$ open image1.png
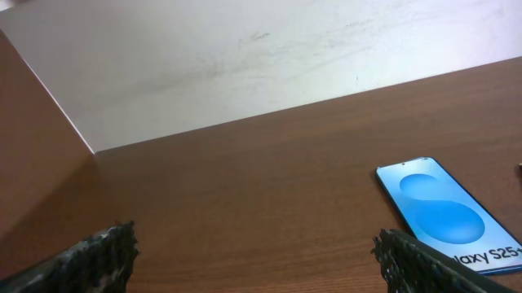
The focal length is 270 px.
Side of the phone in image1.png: right.
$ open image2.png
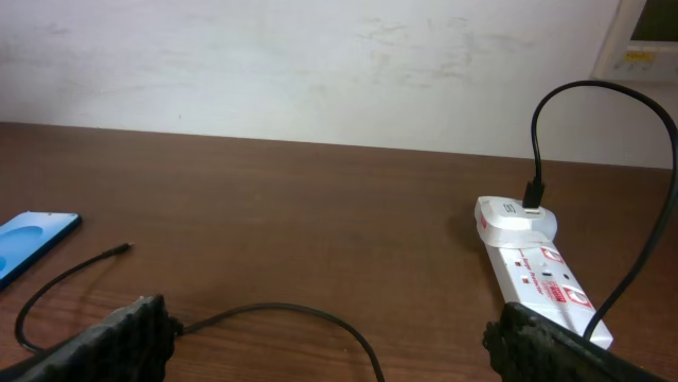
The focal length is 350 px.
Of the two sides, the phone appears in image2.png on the left.
